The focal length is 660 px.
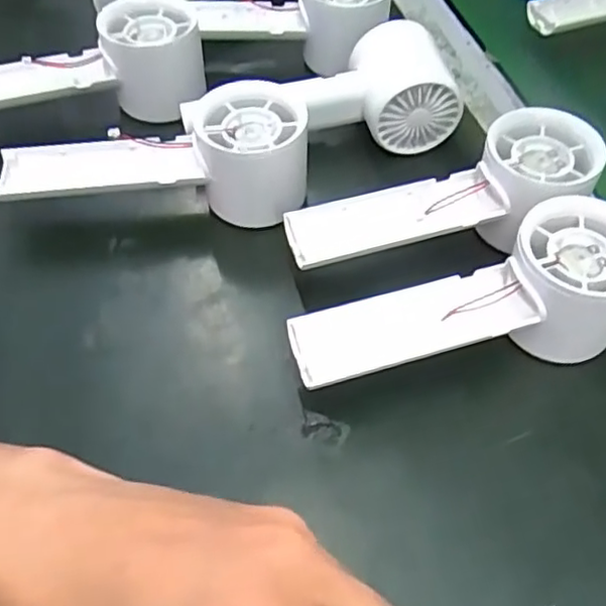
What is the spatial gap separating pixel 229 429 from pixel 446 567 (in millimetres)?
105

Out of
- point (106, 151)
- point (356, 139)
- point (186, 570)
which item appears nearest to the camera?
point (186, 570)

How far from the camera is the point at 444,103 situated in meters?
0.366

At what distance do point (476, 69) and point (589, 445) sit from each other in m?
0.276

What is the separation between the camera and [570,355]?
304mm

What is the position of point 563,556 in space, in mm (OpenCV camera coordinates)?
(101, 98, 257)

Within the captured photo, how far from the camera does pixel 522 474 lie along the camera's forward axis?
27.8cm

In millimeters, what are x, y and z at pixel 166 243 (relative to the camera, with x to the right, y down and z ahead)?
(-72, -32, 358)

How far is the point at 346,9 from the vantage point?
0.407 metres

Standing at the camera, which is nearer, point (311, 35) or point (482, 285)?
point (482, 285)

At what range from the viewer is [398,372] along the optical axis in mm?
307

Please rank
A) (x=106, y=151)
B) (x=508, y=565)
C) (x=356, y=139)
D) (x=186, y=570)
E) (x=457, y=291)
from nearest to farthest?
(x=186, y=570) < (x=508, y=565) < (x=457, y=291) < (x=106, y=151) < (x=356, y=139)

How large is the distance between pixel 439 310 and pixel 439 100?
0.451 feet

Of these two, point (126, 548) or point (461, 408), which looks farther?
point (461, 408)

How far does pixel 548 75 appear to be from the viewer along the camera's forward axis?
0.500 meters

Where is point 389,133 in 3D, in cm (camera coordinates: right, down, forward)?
(5.0, -9.8, 37.7)

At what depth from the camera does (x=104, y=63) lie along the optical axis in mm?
388

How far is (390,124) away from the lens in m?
0.371

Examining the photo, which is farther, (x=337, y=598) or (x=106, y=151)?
(x=106, y=151)

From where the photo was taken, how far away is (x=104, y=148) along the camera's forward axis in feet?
1.165

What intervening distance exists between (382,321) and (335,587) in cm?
13.0

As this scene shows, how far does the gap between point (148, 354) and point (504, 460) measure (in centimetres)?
16.6

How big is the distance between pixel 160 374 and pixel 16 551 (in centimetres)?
12.1
